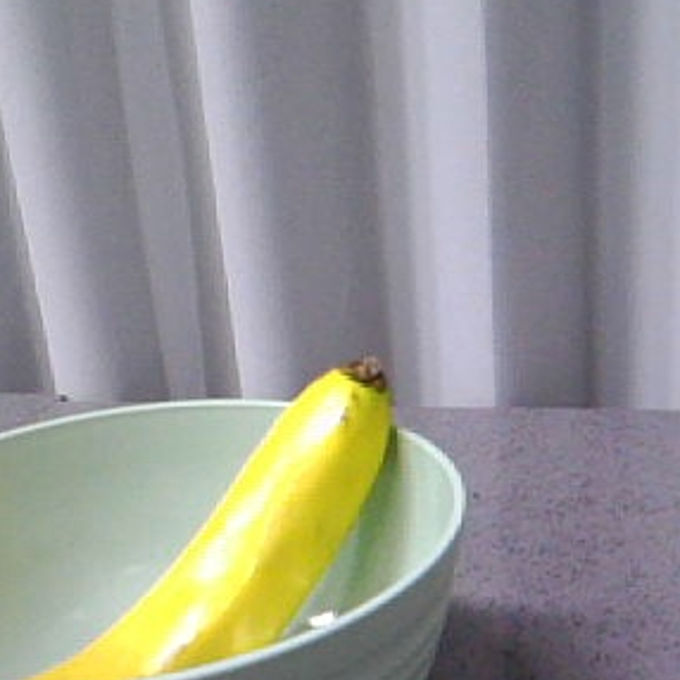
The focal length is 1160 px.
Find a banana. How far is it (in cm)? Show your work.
Location: (253, 562)
Edge pixels: (198, 531), (289, 622)
Span in pixels = √((289 - 198)² + (622 - 531)²) = 129 px
Real span ≈ 4.2 cm
Distance from the camera = focal length · real span / span in pixels = 1160 · 4.2 / 129 = 37.8 cm
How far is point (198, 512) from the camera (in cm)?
43.2
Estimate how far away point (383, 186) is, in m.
0.690
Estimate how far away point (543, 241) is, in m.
0.672
